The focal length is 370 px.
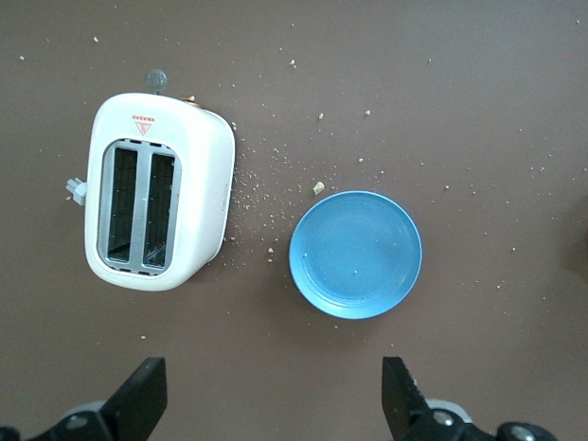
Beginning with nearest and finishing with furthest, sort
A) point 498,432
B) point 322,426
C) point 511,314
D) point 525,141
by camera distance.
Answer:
point 498,432, point 525,141, point 511,314, point 322,426

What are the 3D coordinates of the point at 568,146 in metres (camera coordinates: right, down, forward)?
(0.402, -0.109, 0.529)

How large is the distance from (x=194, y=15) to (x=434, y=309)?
56.8cm

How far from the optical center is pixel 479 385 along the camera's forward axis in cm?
59.5

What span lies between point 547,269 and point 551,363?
162mm

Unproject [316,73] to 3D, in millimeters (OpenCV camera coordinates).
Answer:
(33, -211, 528)

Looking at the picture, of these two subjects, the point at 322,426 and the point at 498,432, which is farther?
the point at 322,426

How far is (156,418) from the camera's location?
0.457ft

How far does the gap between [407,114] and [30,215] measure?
0.60 meters

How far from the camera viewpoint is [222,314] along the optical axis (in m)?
0.59

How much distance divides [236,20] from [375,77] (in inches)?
8.38

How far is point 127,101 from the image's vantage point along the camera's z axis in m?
0.39

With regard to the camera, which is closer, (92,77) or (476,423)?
(92,77)

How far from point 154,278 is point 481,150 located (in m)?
0.48

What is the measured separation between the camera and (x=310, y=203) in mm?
558

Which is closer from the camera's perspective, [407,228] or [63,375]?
[407,228]

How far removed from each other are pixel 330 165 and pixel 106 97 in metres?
0.35

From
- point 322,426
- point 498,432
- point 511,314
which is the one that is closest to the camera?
point 498,432

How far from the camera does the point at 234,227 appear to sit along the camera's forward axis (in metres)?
0.57

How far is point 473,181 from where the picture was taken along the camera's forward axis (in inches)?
21.35

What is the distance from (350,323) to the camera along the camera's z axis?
1.922 ft

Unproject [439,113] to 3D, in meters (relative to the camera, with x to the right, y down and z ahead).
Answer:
(0.211, -0.156, 0.529)

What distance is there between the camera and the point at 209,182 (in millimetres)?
428
